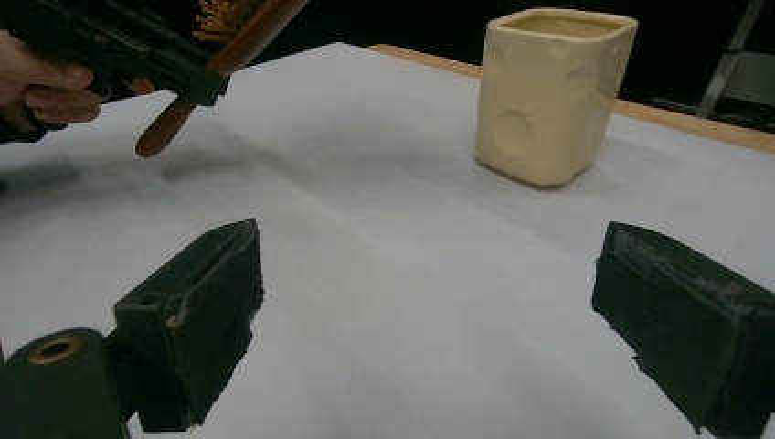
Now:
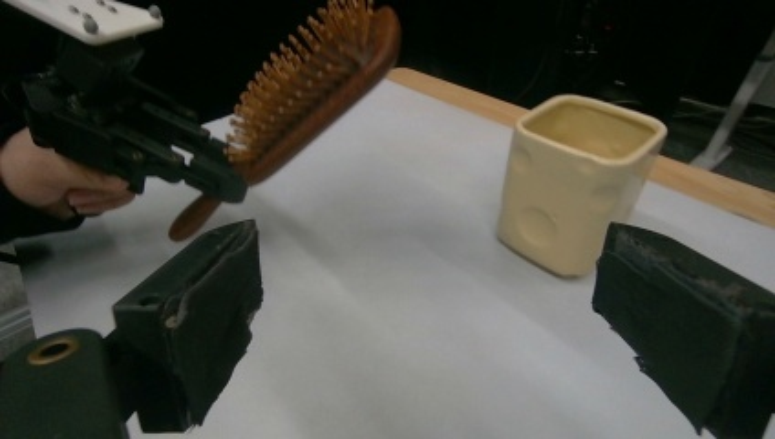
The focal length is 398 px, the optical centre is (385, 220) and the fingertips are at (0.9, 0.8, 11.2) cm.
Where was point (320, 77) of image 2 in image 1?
out of view
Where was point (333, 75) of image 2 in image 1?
out of view
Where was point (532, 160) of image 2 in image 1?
[505, 55]
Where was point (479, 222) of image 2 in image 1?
[458, 149]
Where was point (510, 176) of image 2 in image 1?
[485, 85]
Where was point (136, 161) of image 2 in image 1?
[99, 43]
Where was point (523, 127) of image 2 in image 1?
[495, 25]
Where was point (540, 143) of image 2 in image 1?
[511, 35]
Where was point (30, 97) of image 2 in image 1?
out of view
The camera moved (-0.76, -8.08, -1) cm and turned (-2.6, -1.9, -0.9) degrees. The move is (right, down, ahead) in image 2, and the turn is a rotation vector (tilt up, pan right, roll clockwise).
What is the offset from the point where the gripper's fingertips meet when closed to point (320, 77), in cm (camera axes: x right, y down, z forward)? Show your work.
Match in image 1: out of view, so can't triangulate
Depth ≈ 22.2 cm
Right of the camera = (x - centre x) * depth / focal length = (320 - 385) * 22.2 / 398 = -3.6 cm
Down from the camera = (y - centre y) * depth / focal length = (77 - 220) * 22.2 / 398 = -8.0 cm
From the fingertips = (right, down, depth) - fingertips = (-3.6, -8.0, 22.2) - (0.9, 0.8, 11.2) = (-4.5, -8.8, 11.0) cm
Between the fingers? no
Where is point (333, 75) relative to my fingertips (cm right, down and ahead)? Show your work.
Match in image 1: out of view, so can't triangulate
Depth ≈ 21.9 cm
Right of the camera = (x - centre x) * depth / focal length = (333 - 385) * 21.9 / 398 = -2.9 cm
Down from the camera = (y - centre y) * depth / focal length = (75 - 220) * 21.9 / 398 = -8.0 cm
From the fingertips = (right, down, depth) - fingertips = (-2.9, -8.0, 21.9) - (0.9, 0.8, 11.2) = (-3.8, -8.8, 10.7) cm
Between the fingers? no
